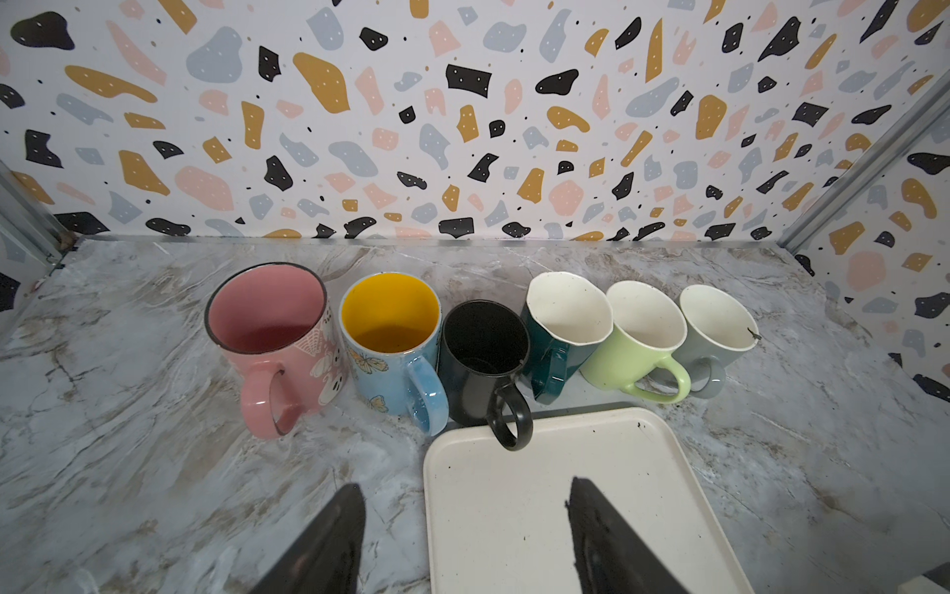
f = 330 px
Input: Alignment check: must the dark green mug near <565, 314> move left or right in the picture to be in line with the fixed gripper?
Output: left
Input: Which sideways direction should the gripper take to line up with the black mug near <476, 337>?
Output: right
